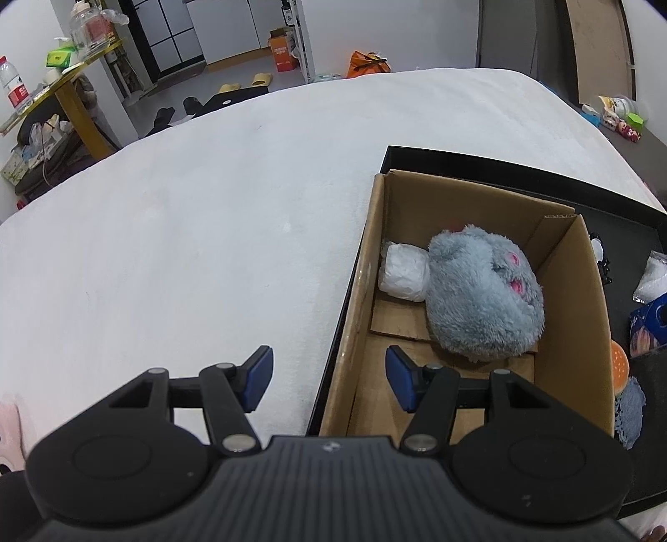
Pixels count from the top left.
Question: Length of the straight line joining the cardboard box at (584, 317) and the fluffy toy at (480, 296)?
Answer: 2.9 in.

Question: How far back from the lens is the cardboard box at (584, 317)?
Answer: 5.5 in.

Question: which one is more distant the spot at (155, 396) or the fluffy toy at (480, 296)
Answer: The fluffy toy at (480, 296).

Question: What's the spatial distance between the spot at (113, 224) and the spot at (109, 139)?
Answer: 52.5 in.

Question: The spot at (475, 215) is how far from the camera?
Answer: 7.5 in.

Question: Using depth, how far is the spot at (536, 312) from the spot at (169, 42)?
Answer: 129.0 in.

